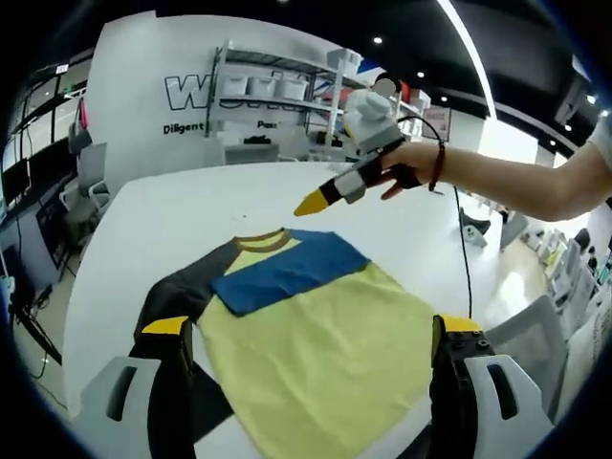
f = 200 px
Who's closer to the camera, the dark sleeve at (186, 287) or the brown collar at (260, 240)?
The dark sleeve.
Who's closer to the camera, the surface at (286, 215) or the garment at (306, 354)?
The garment at (306, 354).
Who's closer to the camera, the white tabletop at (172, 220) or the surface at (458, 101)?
The white tabletop at (172, 220).
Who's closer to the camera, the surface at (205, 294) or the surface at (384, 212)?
The surface at (205, 294).
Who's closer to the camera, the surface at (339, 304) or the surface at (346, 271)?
The surface at (339, 304).
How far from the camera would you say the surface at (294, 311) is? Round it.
29 centimeters.
